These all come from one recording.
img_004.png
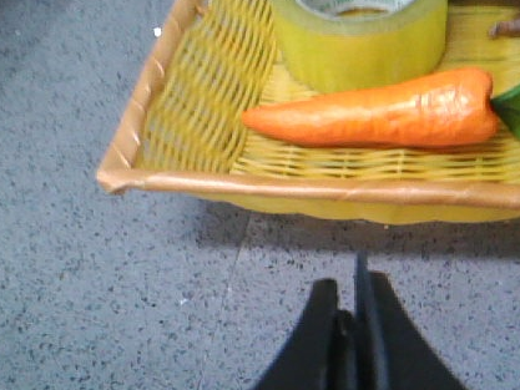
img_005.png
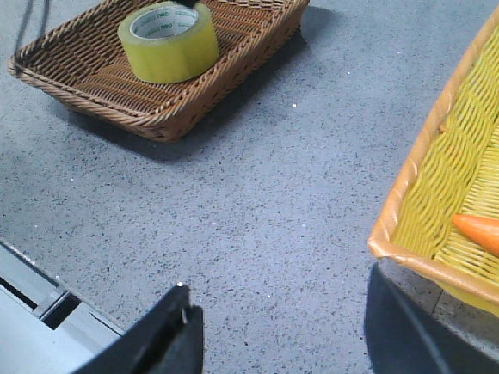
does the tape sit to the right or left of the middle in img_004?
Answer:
Right.
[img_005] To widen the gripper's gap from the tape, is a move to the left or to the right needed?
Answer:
Right.
